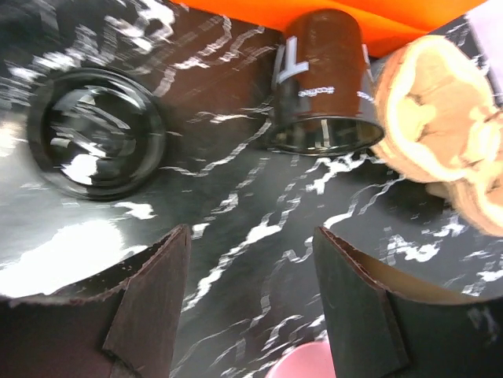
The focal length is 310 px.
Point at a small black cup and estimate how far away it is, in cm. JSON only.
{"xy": [324, 117], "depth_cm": 19.5}
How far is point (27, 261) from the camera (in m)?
0.21
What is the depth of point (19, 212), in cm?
20.6
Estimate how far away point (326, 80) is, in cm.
20.3
